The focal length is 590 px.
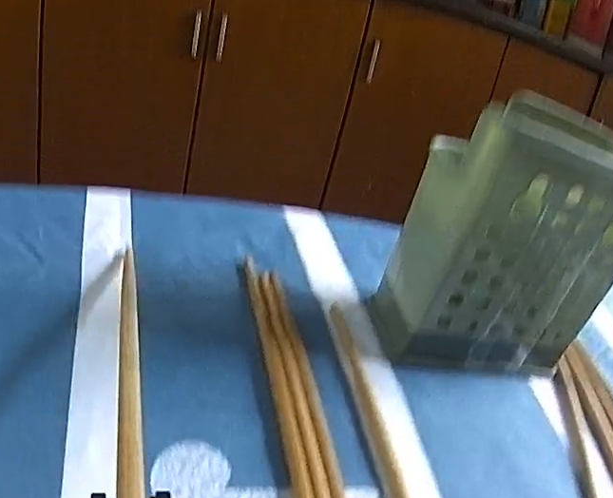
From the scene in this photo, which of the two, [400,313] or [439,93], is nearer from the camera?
[400,313]

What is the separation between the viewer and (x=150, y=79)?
4.184 feet

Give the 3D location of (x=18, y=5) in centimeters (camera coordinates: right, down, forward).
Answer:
(-56.9, -56.1, 108.6)

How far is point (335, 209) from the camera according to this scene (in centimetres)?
161.6

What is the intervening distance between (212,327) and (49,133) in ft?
3.88

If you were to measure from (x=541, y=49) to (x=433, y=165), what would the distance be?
1443 mm

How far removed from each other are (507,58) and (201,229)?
1.38 meters

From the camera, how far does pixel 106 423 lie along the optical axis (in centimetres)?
20.9

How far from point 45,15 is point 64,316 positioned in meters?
1.11

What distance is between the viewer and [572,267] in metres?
0.28

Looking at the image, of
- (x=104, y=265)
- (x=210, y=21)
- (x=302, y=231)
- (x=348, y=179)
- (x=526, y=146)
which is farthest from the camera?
(x=348, y=179)

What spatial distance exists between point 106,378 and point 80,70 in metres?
1.16

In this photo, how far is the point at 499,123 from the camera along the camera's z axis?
0.23m

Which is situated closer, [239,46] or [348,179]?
[239,46]

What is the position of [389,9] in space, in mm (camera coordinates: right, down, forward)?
(230, -575, 1330)

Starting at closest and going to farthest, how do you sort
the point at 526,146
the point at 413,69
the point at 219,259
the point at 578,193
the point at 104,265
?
the point at 526,146 → the point at 578,193 → the point at 104,265 → the point at 219,259 → the point at 413,69

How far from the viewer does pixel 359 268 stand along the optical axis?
364 millimetres

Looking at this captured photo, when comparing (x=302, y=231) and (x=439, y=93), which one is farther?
(x=439, y=93)

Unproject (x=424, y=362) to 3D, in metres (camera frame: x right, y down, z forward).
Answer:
(0.064, 0.057, 0.303)

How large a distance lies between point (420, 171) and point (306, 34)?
50.0 cm

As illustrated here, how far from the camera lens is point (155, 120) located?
52.59 inches

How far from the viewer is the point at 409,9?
4.399 ft

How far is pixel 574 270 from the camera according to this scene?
28.7 centimetres
